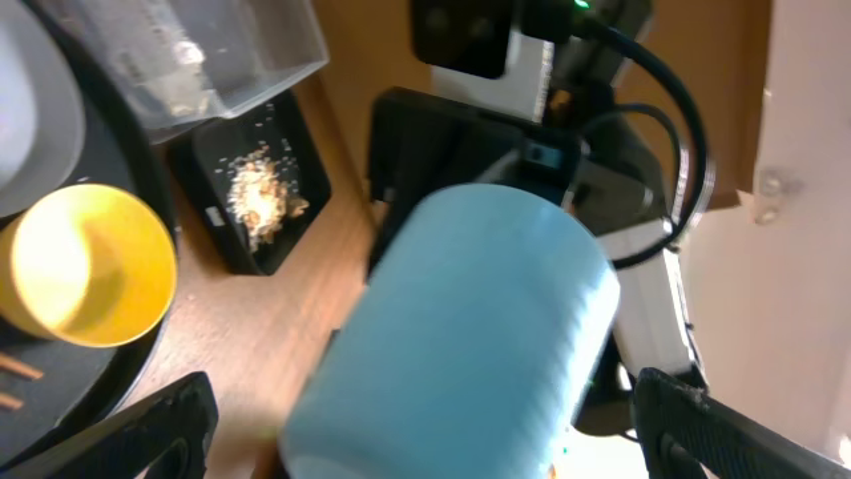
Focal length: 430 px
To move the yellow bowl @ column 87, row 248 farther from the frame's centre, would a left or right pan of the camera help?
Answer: right
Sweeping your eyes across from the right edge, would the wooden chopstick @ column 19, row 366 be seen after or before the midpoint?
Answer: after
